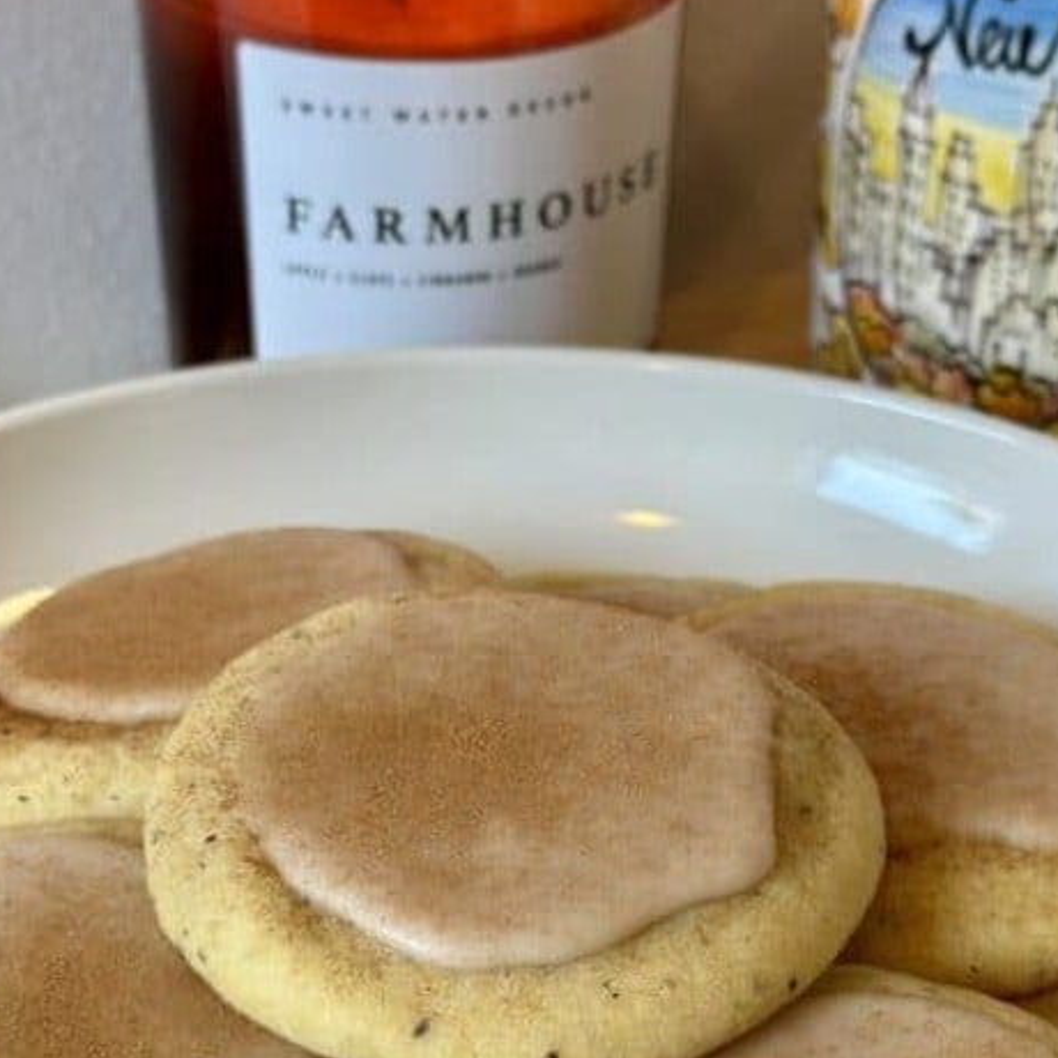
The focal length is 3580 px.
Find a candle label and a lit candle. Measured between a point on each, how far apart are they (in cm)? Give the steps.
Candle label: at (456, 194), depth ≈ 50.1 cm
Lit candle: at (408, 47), depth ≈ 48.9 cm
Gap across the image ≈ 1.9 cm
Depth gap = 50.1 - 48.9 = 1.2 cm
Distance = sqrt(gap across the image^2 + depth gap^2) = sqrt(1.9^2 + 1.2^2) = 2.2 cm
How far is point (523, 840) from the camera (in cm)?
39.5
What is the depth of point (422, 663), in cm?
41.7
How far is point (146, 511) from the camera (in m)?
0.500
